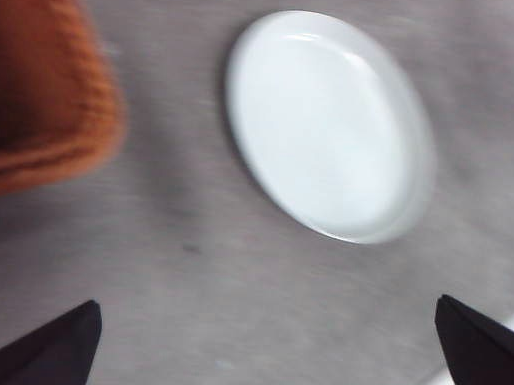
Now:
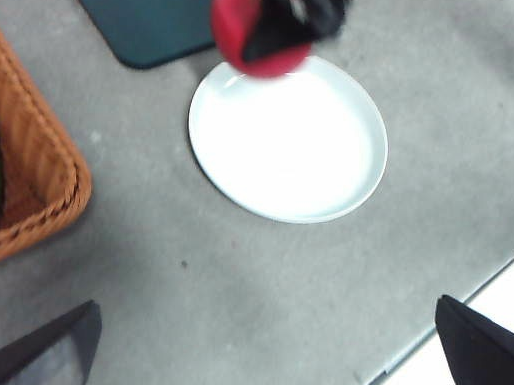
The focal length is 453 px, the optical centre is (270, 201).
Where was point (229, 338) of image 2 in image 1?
[222, 358]
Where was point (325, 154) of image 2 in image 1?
[363, 160]
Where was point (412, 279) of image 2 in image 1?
[416, 325]
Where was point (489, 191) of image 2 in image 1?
[497, 246]
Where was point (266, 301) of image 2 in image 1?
[270, 320]
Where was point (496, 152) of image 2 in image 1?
[510, 206]
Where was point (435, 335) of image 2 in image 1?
out of view
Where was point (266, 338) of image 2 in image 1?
[262, 365]
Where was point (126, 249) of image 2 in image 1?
[119, 215]
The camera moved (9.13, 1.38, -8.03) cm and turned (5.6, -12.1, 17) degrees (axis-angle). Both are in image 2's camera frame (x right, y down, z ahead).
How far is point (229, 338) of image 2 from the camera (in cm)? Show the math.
Same point in image 1: (222, 358)
Lens distortion: small
With the camera's turn undone = (222, 358) rotated by (-5.6, 12.1, -17) degrees = (374, 404)
Shift in x = 374 - 229 = 145 px
Pixels from centre = 374 - 270 = 104 px
Depth = (focal length * move right - pixels from centre * move ahead) / shift = (453 * 9.13 - 104 * (-8.03)) / 145 = (4135.89 - (-835.12)) / 145 = 4971.01 / 145 = 34.3 cm
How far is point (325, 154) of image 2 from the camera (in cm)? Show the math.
Same point in image 1: (363, 160)
Lens distortion: small
With the camera's turn undone = (363, 160) rotated by (-5.6, 12.1, -17) degrees = (456, 161)
Shift in x = 456 - 325 = 131 px
Pixels from centre = 456 - 270 = 186 px
Depth = (focal length * move right - pixels from centre * move ahead) / shift = (453 * 9.13 - 186 * (-8.03)) / 131 = (4135.89 - (-1493.58)) / 131 = 5629.47 / 131 = 43.0 cm
